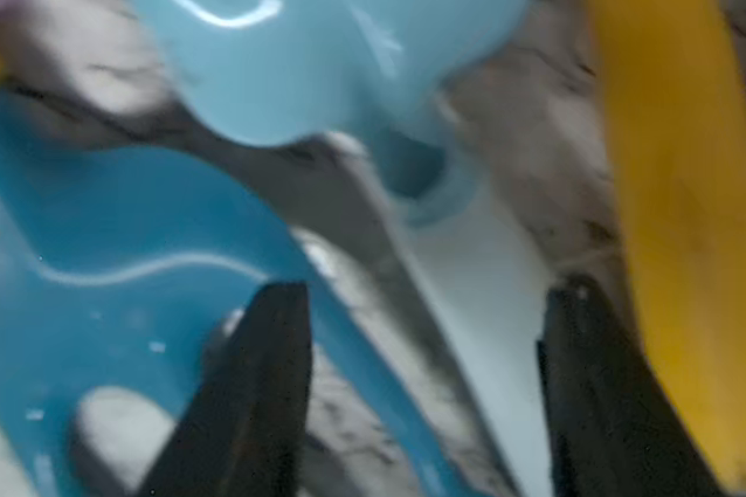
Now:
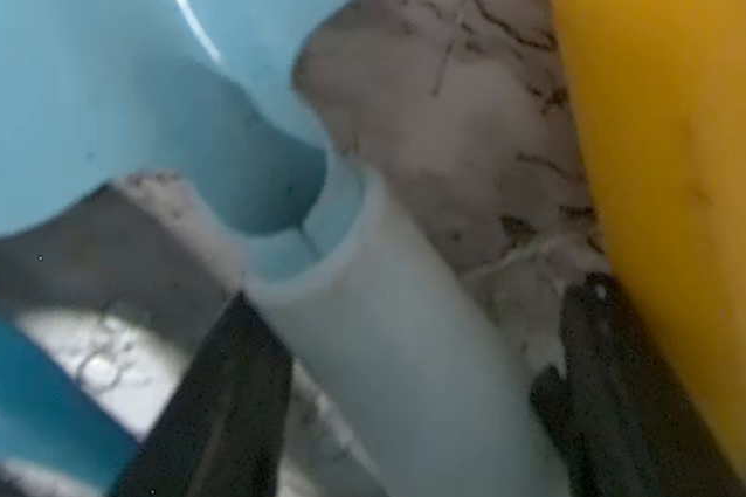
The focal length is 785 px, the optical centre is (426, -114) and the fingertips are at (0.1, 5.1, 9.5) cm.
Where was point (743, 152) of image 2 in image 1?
[725, 216]
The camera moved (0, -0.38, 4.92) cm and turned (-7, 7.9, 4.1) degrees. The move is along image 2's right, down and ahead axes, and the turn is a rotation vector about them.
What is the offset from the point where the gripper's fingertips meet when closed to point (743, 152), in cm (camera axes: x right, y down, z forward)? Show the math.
In image 1: (725, 216)
Lens distortion: small
Without the rotation = (725, 216) rotated by (7, -7.9, -4.1) degrees = (615, 81)
Disparity in x = 615 - 743 = -128 px
Pixels from centre = 615 - 426 = 189 px
Depth = (focal length * move right - pixels from centre * move ahead) / disparity = (785 * 0 - 189 * 4.92) / (-128) = (0 - 929.88) / (-128) = -929.88 / (-128) = 7.3 cm
Right of the camera: about 2.9 cm
Down from the camera: about 2.3 cm
Offset = (right, down, depth) - fingertips = (2.9, 2.3, 7.3) - (0.1, 5.1, 9.5) = (2.8, -2.8, -2.2) cm
Is that point where the fingertips would close? no
